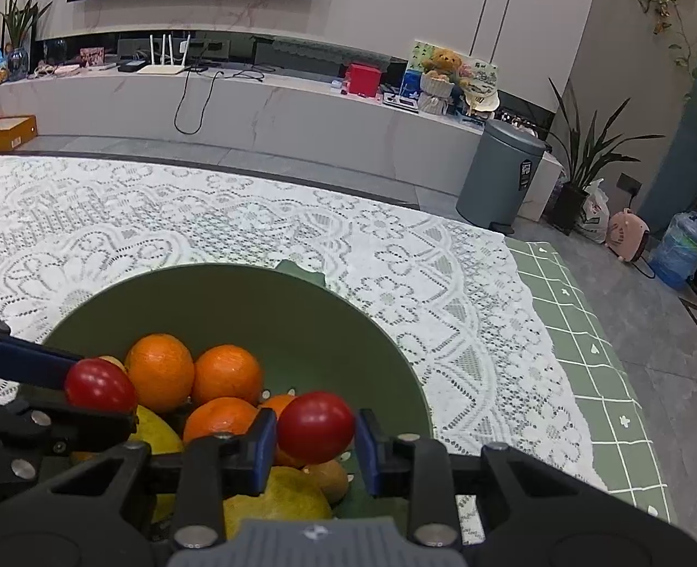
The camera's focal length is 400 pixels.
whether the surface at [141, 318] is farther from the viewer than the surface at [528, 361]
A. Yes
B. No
B. No
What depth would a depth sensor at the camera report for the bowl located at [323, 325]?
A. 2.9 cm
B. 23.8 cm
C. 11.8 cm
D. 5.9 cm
B. 23.8 cm
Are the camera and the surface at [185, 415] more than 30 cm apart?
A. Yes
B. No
B. No
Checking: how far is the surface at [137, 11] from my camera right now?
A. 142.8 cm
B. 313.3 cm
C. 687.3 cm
A. 142.8 cm
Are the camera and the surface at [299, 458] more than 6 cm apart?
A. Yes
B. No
A. Yes
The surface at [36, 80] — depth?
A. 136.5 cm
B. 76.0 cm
A. 136.5 cm
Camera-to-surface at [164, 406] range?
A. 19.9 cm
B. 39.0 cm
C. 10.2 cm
A. 19.9 cm
